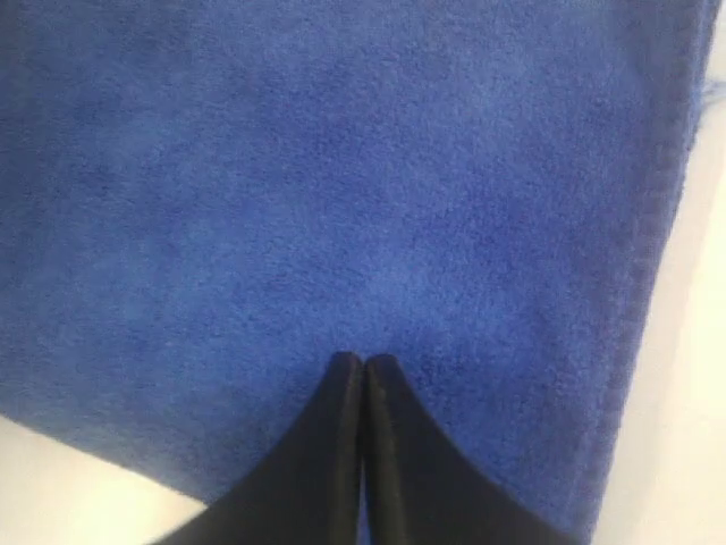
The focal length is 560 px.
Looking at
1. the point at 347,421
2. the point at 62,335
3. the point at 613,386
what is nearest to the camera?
the point at 347,421

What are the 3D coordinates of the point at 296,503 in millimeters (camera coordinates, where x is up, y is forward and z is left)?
(-30, 66, 8)

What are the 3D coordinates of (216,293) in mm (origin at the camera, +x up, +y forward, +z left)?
(-12, 149, 39)

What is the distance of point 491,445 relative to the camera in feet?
0.422

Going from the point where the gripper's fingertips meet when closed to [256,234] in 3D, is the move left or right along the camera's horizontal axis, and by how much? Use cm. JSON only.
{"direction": "left", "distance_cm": 2.7}

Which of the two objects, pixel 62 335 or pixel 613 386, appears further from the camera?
pixel 62 335

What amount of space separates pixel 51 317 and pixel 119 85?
0.068 m

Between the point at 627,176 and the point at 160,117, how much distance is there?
0.122 metres

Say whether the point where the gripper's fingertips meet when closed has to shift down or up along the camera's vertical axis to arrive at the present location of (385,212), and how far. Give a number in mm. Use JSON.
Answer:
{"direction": "up", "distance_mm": 40}

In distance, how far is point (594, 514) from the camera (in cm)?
12.9

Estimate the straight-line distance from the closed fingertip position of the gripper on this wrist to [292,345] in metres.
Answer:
0.029

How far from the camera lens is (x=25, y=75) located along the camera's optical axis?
16.6 cm

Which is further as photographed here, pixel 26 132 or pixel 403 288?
pixel 26 132

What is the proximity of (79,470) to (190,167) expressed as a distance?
97mm

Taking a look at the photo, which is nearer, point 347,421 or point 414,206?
point 347,421

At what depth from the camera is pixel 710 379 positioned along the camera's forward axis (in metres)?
0.130

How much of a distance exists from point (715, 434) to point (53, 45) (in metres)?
0.203

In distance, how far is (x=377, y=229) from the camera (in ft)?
0.461

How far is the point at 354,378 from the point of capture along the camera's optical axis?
10.2cm

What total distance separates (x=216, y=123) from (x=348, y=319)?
65 mm

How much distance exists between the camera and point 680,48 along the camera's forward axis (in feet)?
0.427

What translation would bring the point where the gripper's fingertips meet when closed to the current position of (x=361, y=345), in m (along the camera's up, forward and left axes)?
(0.007, 0.018, 0.000)

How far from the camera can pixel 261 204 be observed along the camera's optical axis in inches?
5.86

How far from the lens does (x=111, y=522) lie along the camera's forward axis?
0.166 meters

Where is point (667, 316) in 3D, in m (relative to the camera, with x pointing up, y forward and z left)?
(-0.016, 0.133, -0.072)

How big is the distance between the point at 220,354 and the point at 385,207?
0.058 m

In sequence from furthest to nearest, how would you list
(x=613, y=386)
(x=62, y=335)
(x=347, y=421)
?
(x=62, y=335), (x=613, y=386), (x=347, y=421)
